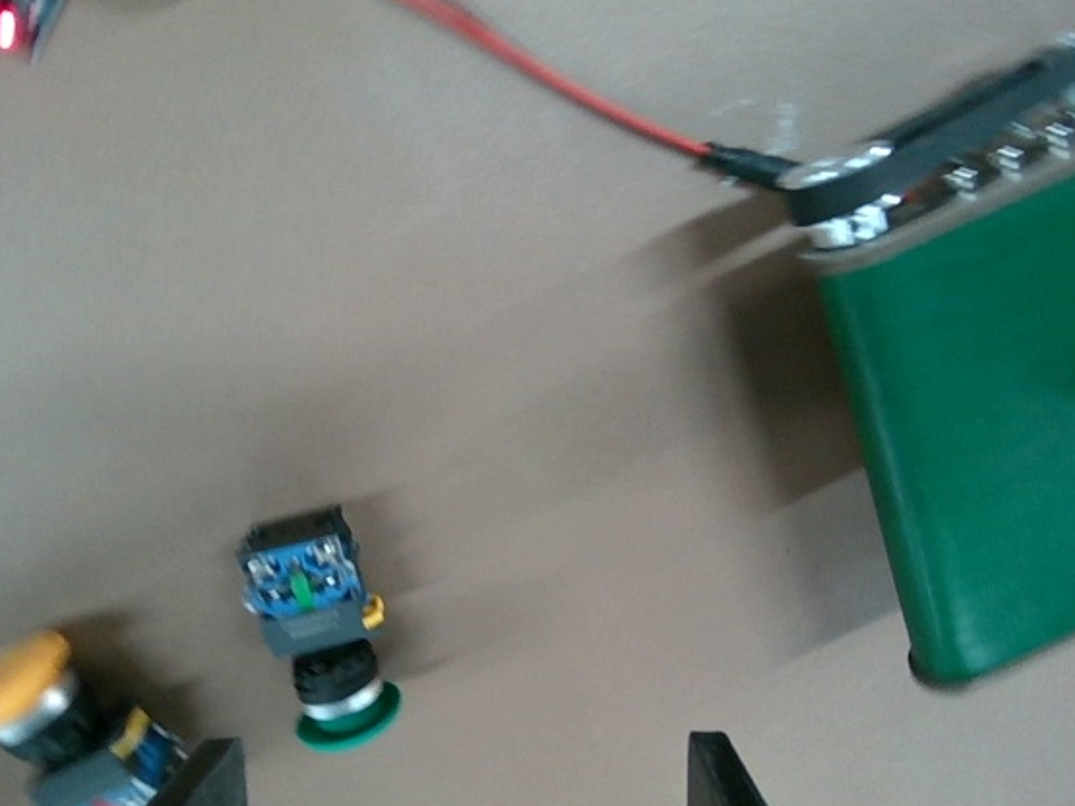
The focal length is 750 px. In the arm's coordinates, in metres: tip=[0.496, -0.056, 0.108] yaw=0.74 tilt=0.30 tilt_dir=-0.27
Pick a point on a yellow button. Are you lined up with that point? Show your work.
Yellow button: pixel (2, 690)
Spot straight below the gripper: (437, 531)
Offset right in the image ≈ -0.142 m
Offset up in the image ≈ -0.029 m
Image right, in the arm's axes = (cos(yaw), sin(yaw)) = (cos(0.74), sin(0.74)) = (0.738, 0.674)
Image up, in the arm's axes = (-sin(yaw), cos(yaw)) = (-0.674, 0.738)
Move = offset right · image right + offset up · image up = -0.142 · (0.738, 0.674) + (-0.029) · (-0.674, 0.738) = (-0.085, -0.117) m
Target = tip + move = (0.496, -0.056) + (-0.085, -0.117) = (0.411, -0.173) m
Distance to move = √((-0.085)² + (-0.117)²) = 0.145 m
Lined up (within 0.02 m)? 0.145 ≥ 0.02, so no
